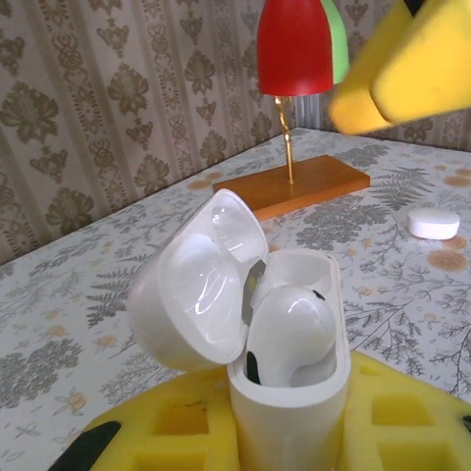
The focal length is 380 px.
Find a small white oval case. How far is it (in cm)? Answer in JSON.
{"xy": [433, 224], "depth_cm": 43.9}
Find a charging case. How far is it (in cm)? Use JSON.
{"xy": [286, 392], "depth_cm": 5.9}
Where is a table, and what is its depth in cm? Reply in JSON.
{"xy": [65, 294], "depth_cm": 41.2}
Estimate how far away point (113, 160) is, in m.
0.570
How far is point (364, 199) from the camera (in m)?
0.551
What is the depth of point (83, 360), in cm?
33.0
